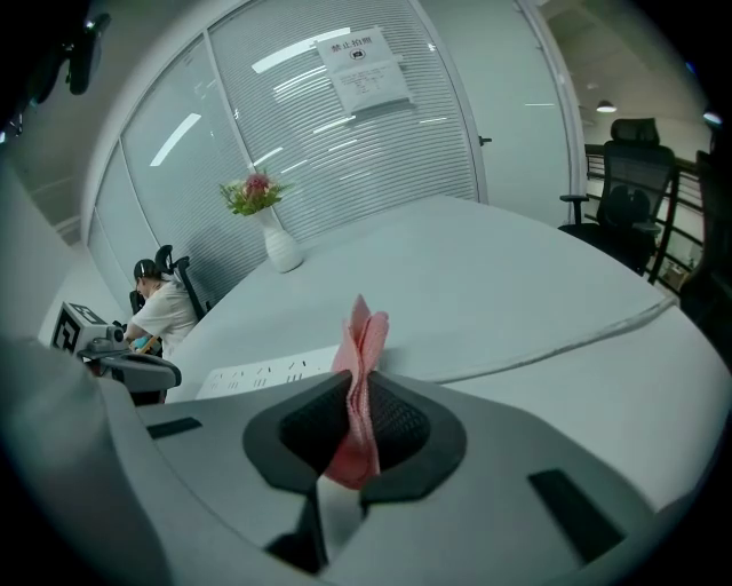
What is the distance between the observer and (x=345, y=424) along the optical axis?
0.093 meters

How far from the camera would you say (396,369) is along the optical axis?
148 mm

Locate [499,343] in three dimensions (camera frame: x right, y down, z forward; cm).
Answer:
(12.2, 4.9, 12.6)

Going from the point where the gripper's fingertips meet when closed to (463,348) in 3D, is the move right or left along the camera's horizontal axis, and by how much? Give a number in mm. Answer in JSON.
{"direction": "right", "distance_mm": 98}

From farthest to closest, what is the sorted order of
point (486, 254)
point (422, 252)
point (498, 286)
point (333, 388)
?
point (422, 252)
point (486, 254)
point (498, 286)
point (333, 388)

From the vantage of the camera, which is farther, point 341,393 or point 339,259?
point 339,259

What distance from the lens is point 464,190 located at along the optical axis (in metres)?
0.796

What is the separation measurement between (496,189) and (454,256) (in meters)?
1.016

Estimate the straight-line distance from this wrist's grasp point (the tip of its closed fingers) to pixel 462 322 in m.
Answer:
0.125

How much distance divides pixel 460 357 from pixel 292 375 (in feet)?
0.496

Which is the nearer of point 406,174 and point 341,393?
point 341,393

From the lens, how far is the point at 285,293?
0.390m

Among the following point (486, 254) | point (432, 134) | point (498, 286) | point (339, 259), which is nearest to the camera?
point (498, 286)

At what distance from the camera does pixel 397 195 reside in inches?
32.10

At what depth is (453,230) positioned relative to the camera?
35.6 cm

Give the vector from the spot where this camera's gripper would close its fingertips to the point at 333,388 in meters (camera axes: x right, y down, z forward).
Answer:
(-0.008, -0.001, -0.024)

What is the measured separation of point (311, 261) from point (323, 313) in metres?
0.303

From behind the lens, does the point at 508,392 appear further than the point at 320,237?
No

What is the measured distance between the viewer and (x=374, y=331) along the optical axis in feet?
0.348

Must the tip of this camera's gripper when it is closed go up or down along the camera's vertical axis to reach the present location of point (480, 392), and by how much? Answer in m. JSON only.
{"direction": "down", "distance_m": 0.023}

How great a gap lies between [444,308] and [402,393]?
136 millimetres

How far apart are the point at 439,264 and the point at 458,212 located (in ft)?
1.033

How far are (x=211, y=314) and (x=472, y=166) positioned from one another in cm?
139.0

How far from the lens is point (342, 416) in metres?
0.090

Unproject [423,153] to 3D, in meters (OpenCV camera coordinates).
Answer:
(0.309, -0.682, 0.713)

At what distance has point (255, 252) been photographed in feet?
3.204

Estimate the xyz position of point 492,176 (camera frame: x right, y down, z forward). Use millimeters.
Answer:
(767, -664, 771)
